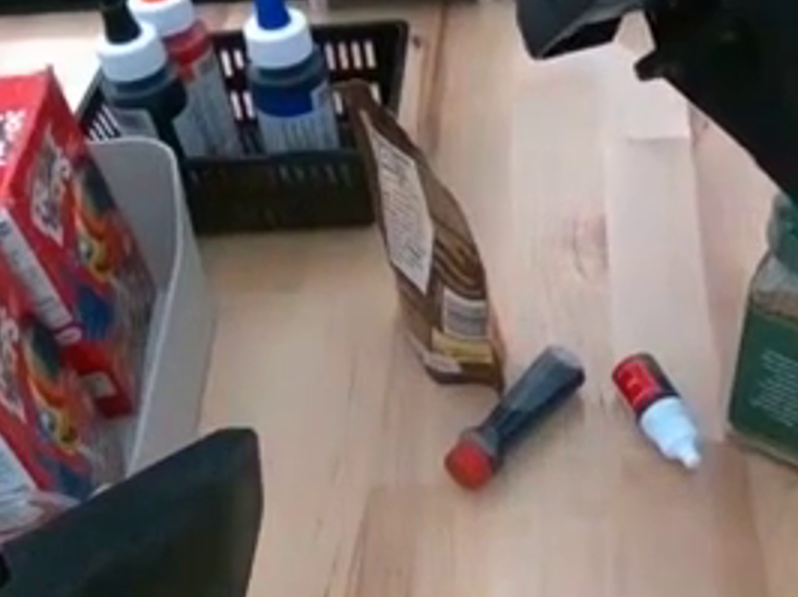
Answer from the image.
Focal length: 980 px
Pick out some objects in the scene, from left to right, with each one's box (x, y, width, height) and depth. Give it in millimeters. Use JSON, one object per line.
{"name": "black plastic basket", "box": [81, 21, 327, 213], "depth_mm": 445}
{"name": "brown snack bag", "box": [339, 81, 165, 309], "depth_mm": 355}
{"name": "black tube with red cap", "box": [444, 345, 141, 144], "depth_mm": 374}

